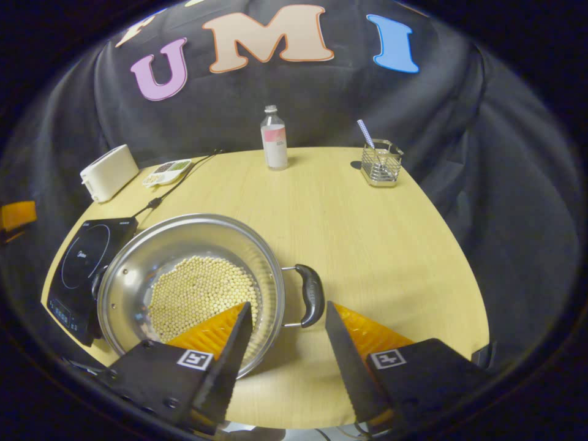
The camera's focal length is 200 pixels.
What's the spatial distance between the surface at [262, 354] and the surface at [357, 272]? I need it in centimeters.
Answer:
19.2
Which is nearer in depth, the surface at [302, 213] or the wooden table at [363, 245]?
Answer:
wooden table at [363, 245]
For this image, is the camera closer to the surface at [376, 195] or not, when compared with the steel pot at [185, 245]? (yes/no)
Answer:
No.
